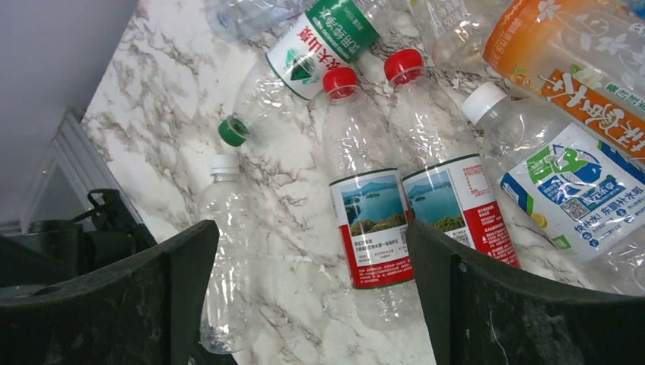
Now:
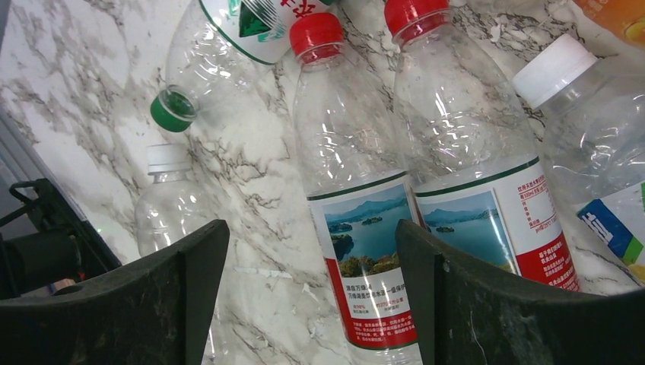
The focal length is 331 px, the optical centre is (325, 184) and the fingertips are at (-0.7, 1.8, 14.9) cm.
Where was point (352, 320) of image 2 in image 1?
[357, 268]
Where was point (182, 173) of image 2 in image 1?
[234, 177]
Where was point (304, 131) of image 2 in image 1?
[329, 145]
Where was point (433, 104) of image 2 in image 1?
[416, 127]
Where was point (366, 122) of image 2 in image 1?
[372, 141]
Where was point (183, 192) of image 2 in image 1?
[233, 192]
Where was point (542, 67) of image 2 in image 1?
[476, 99]
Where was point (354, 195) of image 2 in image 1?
[361, 178]
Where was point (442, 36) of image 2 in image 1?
[421, 83]
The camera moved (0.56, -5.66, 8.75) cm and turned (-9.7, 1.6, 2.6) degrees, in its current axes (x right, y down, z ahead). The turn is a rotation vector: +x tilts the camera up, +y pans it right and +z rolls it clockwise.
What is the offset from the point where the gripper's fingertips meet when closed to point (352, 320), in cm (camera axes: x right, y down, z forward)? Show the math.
In image 1: (357, 268)
Lens distortion: small
Corrected for the turn = (357, 268) rotated by (9.7, -1.6, -2.6) degrees = (349, 209)
Shift in y = 209 - 320 = -111 px
Pixels from centre = 209 - 184 = 25 px
Depth = (focal length * move down - pixels from centre * move ahead) / shift = (331 * (-5.66) - 25 * 8.75) / (-111) = (-1873.46 - 218.75) / (-111) = -2092.21 / (-111) = 18.8 cm
Right of the camera = (x - centre x) * depth / focal length = (352 - 325) * 18.8 / 331 = 1.5 cm
Down from the camera = (y - centre y) * depth / focal length = (320 - 184) * 18.8 / 331 = 7.7 cm
From the fingertips = (right, down, depth) - fingertips = (1.5, 7.7, 18.8) - (-0.7, 1.8, 14.9) = (2.2, 5.9, 3.9) cm
If I closed now, would that point be between the fingertips? no
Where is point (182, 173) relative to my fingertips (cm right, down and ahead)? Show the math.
In image 1: (234, 177)
Lens distortion: small
Corrected for the turn = (234, 177) rotated by (9.7, -1.6, -2.6) degrees = (221, 124)
Shift in y = 124 - 173 = -49 px
Pixels from centre = 124 - 184 = -60 px
Depth = (focal length * move down - pixels from centre * move ahead) / shift = (331 * (-5.66) - (-60) * 8.75) / (-49) = (-1873.46 - (-525)) / (-49) = -1348.46 / (-49) = 27.5 cm
Right of the camera = (x - centre x) * depth / focal length = (182 - 325) * 27.5 / 331 = -11.9 cm
Down from the camera = (y - centre y) * depth / focal length = (173 - 184) * 27.5 / 331 = -0.9 cm
From the fingertips = (right, down, depth) - fingertips = (-11.9, -0.9, 27.5) - (-0.7, 1.8, 14.9) = (-11.2, -2.7, 12.6) cm
If I closed now, would that point be between the fingertips? no
